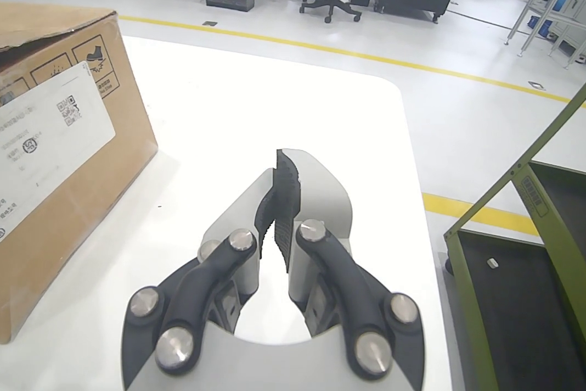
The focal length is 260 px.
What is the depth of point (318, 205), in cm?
10.1
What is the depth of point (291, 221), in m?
0.107
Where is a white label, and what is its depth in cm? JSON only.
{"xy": [3, 165], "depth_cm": 17.0}
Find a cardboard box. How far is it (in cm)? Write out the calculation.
Location: (63, 156)
Opposite edges: (47, 5), (47, 287)
Size in the image = 287 − 5 = 282 px
True size ≈ 25.1 cm
Distance = focal length × true size ÷ size in the image = 260 × 25.1 ÷ 282 = 23.1 cm
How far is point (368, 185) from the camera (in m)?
0.340
